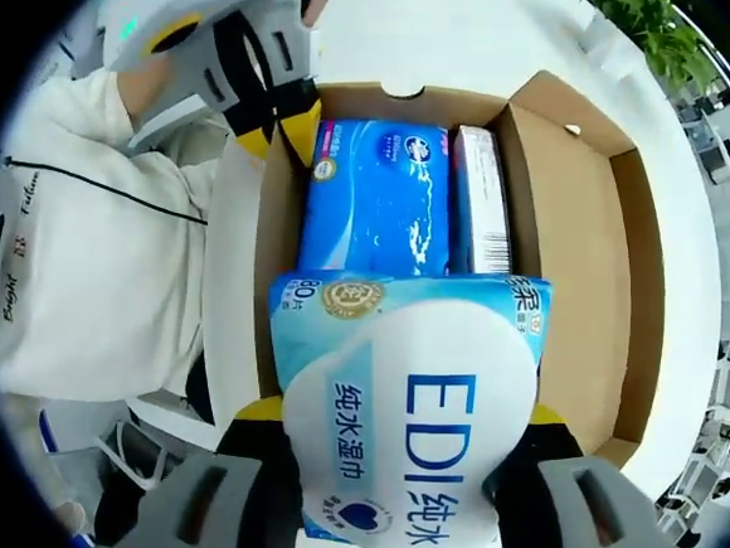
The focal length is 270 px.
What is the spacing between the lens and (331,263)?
15.7 cm

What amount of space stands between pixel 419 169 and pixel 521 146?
0.070 metres

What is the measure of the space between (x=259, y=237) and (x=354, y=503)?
0.130 metres

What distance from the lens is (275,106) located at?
0.423 feet

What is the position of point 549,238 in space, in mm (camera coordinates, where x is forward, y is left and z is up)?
(127, -107, 22)

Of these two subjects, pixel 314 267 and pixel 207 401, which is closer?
pixel 314 267

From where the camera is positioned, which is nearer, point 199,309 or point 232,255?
point 232,255

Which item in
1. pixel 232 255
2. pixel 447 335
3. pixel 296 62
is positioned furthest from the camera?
pixel 232 255

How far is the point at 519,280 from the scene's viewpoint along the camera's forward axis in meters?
0.073

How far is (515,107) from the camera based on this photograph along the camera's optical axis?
137 mm

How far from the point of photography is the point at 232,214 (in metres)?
0.224

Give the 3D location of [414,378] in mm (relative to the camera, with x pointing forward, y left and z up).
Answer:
(59, -12, -25)

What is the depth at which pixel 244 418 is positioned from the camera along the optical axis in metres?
0.077

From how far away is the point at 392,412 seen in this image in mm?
59

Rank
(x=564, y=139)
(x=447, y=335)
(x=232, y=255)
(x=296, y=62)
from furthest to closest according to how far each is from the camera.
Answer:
(x=232, y=255), (x=564, y=139), (x=296, y=62), (x=447, y=335)

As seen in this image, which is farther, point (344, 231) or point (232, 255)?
point (232, 255)

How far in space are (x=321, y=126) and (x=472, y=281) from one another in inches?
6.20

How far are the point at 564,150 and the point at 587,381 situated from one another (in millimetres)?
176

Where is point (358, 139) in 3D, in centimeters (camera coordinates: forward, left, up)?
(16.7, 0.6, 9.3)

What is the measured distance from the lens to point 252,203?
0.737ft

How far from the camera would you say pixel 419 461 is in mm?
56

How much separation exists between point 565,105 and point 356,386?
0.227 metres

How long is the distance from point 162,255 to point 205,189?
116mm
